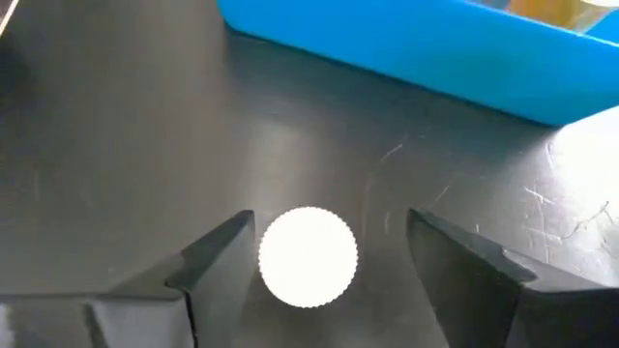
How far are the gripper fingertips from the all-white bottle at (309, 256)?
0.7 in.
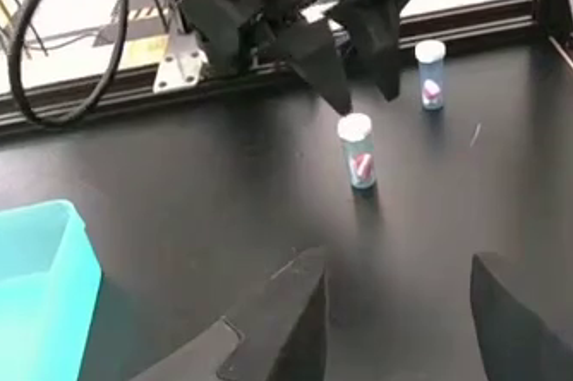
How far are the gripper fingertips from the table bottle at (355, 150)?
13.6 in.
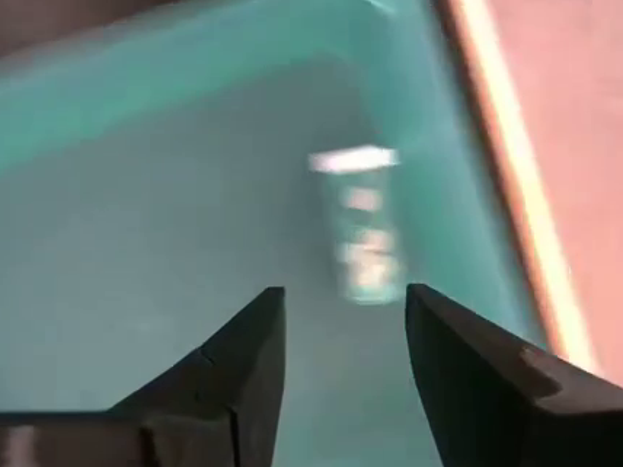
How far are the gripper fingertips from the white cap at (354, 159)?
4.2 in.
